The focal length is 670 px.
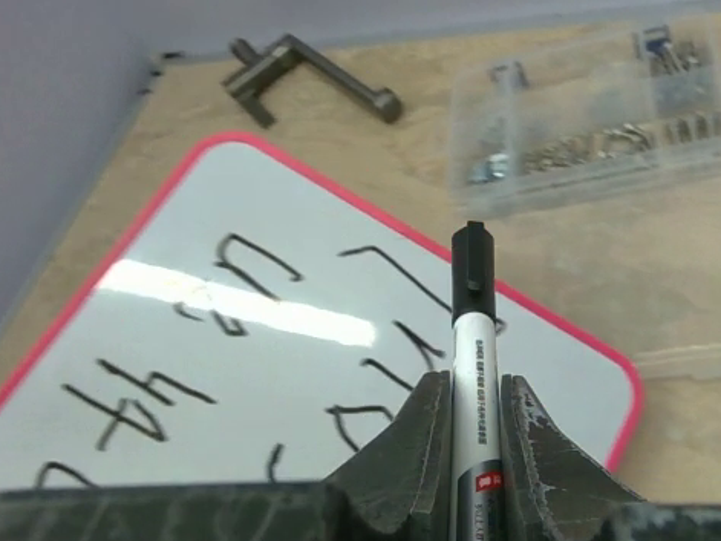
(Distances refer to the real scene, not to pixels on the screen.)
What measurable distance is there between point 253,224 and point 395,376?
109mm

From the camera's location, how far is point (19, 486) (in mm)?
333

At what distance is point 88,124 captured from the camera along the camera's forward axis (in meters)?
0.832

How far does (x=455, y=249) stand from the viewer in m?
0.177

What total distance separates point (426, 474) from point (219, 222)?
29.7 cm

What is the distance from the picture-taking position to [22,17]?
30.24 inches

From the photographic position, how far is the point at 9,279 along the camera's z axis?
0.772m

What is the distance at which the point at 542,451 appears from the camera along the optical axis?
0.092 meters

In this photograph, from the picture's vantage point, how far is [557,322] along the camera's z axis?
350 mm

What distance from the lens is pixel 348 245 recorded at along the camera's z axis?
362 mm

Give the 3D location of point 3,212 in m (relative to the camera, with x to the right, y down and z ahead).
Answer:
(-0.360, -0.059, 0.764)

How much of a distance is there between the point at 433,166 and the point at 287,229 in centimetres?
21.7

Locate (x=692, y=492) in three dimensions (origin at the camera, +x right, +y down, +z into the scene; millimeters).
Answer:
(177, 120, 328)

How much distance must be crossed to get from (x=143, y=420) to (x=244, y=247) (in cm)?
9.7

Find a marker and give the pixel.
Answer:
(472,339)

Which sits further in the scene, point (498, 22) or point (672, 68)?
point (498, 22)

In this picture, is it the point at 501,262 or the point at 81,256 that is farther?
the point at 81,256

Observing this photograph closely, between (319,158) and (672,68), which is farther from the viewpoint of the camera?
(319,158)
